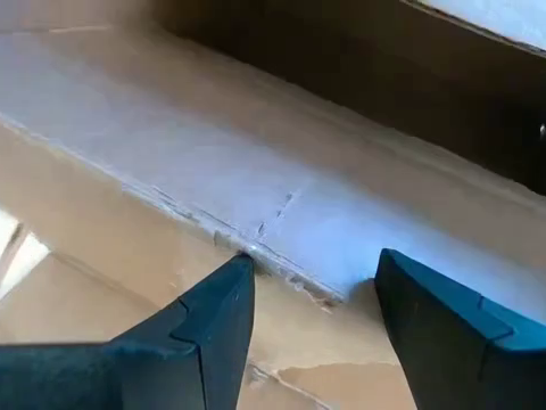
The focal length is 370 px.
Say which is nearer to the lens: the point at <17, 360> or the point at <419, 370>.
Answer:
the point at <17, 360>
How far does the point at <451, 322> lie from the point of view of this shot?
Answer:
6.7 cm
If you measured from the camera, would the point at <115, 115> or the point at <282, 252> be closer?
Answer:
the point at <282, 252>
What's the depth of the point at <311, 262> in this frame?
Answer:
9.8 cm
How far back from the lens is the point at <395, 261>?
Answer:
9.3 cm
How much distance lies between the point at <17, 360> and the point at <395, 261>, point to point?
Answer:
8.0 cm
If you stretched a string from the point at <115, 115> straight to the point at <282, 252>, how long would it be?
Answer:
7.3 cm
